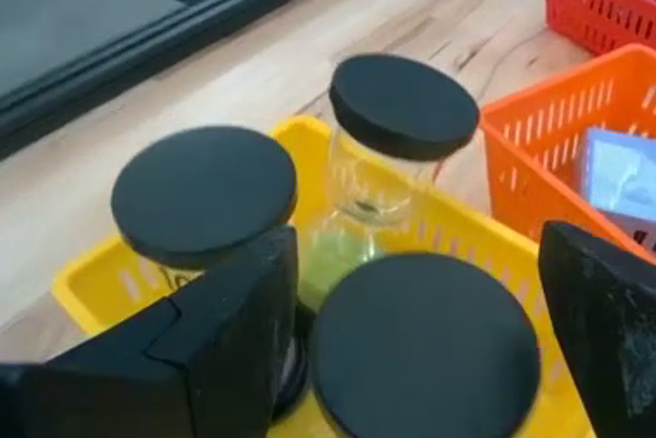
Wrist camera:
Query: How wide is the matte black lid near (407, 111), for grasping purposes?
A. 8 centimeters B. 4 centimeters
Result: B. 4 centimeters
